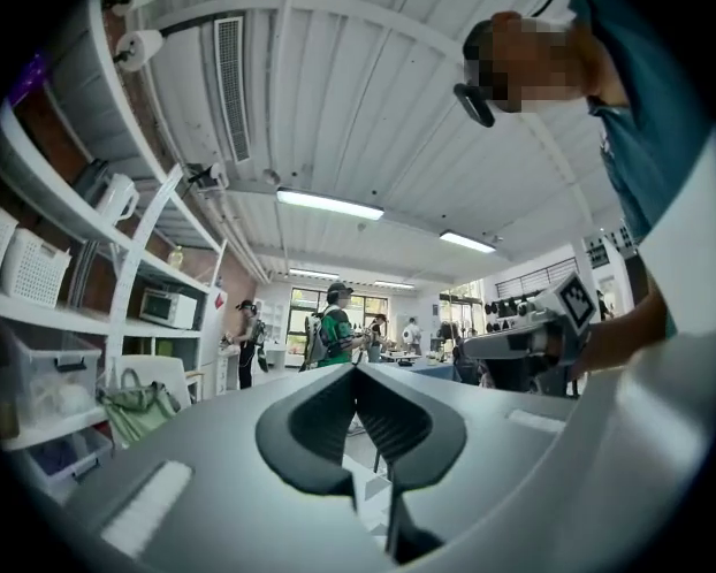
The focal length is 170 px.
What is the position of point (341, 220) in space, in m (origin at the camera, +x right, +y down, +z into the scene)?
(-0.273, -1.084, 2.732)

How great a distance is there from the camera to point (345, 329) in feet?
4.815

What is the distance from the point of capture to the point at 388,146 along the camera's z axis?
1.469 m

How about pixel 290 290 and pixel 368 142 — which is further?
pixel 290 290

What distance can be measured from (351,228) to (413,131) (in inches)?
72.48

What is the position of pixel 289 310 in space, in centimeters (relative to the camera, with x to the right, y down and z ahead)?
(-204.4, 71.3, 499.7)

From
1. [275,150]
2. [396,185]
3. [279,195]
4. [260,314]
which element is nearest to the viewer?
[275,150]

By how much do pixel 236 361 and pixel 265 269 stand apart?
10.202 feet

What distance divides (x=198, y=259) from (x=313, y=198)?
190.4cm

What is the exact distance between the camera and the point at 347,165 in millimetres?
1712

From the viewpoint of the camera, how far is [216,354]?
5.580ft

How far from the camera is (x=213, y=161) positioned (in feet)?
3.851

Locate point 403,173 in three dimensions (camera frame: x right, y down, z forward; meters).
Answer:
(0.527, -1.310, 1.765)

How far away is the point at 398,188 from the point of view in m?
2.009

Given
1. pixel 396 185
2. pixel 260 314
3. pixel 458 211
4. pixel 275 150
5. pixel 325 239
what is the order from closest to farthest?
pixel 275 150 → pixel 396 185 → pixel 458 211 → pixel 325 239 → pixel 260 314

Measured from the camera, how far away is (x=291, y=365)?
482.5 cm

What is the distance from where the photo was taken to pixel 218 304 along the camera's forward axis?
1672 mm

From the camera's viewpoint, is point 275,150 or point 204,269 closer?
point 275,150

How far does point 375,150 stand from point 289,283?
177.32 inches

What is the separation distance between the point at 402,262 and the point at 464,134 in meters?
3.183

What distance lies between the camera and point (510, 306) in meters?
2.922

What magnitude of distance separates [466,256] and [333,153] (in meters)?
3.540

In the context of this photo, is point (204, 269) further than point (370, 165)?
Yes
